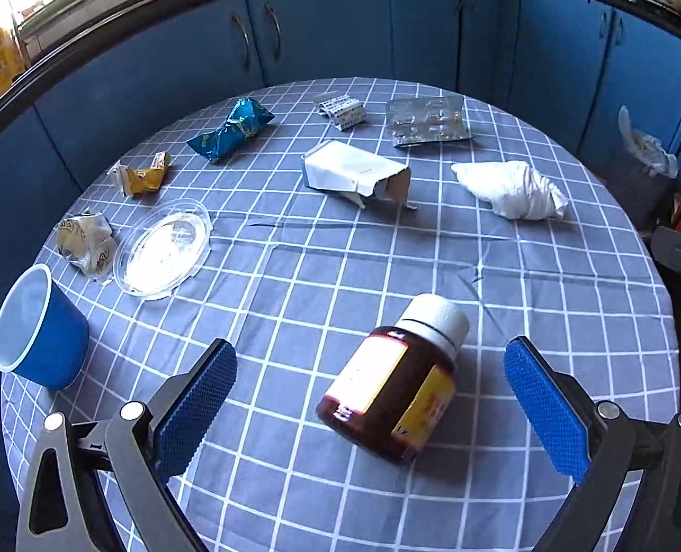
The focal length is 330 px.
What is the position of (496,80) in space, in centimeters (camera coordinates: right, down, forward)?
(66.2, -84.3, 110.9)

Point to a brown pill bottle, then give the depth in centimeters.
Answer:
(397, 385), 10.7 centimeters

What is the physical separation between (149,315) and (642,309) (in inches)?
12.58

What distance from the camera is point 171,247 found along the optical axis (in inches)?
8.74

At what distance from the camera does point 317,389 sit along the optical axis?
152 mm

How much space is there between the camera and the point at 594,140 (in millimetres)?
937

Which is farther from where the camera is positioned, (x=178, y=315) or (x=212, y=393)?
(x=178, y=315)

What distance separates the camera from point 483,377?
0.468 ft

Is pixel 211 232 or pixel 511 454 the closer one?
pixel 511 454

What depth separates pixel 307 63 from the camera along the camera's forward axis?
0.539 m

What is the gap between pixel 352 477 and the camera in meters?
0.125

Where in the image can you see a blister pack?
(427, 122)

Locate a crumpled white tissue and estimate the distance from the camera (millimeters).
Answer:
(514, 190), 178 millimeters

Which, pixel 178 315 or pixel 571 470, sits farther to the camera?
pixel 178 315

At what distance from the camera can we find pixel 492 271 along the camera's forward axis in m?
0.176

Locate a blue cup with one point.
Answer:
(40, 330)

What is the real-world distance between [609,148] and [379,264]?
1.362 metres

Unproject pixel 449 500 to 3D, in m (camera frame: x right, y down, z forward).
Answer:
(0.045, 0.100, 0.112)

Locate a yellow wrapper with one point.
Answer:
(146,175)

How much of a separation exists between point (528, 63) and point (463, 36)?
0.381m

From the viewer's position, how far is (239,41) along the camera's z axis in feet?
1.371

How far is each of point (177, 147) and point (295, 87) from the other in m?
0.165

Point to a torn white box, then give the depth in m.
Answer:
(355,174), 0.187 m
